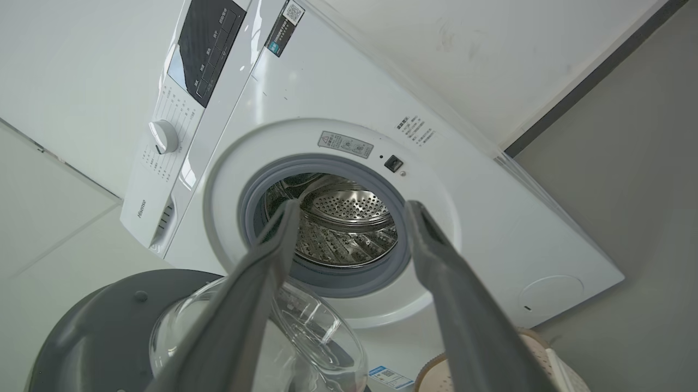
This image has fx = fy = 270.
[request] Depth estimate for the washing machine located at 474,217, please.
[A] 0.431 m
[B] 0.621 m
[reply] [A] 0.431 m
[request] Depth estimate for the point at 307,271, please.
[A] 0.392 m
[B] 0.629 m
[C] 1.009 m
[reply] [B] 0.629 m
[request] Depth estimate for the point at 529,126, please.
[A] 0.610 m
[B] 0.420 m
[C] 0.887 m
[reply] [C] 0.887 m
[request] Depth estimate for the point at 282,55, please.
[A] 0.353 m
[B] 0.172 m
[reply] [A] 0.353 m
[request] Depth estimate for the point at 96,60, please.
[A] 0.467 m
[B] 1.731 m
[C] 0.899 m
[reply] [C] 0.899 m
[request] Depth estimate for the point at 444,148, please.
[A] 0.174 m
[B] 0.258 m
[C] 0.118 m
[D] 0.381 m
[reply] [D] 0.381 m
